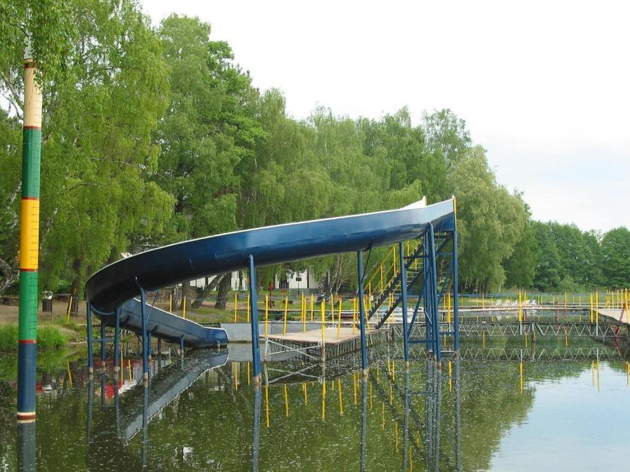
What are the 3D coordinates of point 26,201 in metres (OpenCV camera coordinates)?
(-5.06, -0.61, 12.39)

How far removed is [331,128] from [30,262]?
37695mm

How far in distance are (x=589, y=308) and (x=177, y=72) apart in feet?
84.4

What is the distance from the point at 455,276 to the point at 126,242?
1217 centimetres

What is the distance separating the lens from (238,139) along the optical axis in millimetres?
36627

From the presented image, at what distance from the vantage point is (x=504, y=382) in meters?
19.2

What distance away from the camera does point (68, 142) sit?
22410mm

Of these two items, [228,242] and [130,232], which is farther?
[130,232]

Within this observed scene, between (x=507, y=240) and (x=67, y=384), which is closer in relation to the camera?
(x=67, y=384)

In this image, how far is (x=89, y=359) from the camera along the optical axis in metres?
20.9

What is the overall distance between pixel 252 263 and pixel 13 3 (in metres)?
7.76

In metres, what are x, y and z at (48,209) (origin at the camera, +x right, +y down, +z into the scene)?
(-8.47, -0.83, 22.41)

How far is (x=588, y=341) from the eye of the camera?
3443 centimetres

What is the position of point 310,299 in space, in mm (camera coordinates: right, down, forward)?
(-335, 4416, 49000)

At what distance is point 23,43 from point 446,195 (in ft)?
159

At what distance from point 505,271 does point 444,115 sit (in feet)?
52.7

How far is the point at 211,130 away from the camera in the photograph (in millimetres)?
36253

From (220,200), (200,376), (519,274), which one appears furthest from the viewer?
(519,274)

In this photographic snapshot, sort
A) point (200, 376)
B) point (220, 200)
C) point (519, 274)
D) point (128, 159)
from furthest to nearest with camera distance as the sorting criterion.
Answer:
point (519, 274), point (220, 200), point (128, 159), point (200, 376)

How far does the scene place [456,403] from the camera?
15.6 m

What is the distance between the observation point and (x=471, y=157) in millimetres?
56962

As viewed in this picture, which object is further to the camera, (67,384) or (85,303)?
(85,303)

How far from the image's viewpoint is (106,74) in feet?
79.1
